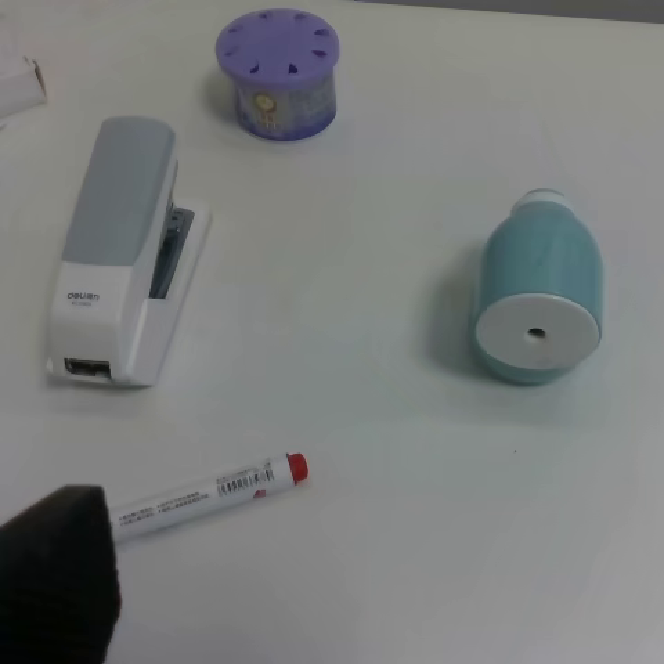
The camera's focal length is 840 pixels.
How far the fingers are from the sharpener at [538, 291]?
25.9 cm

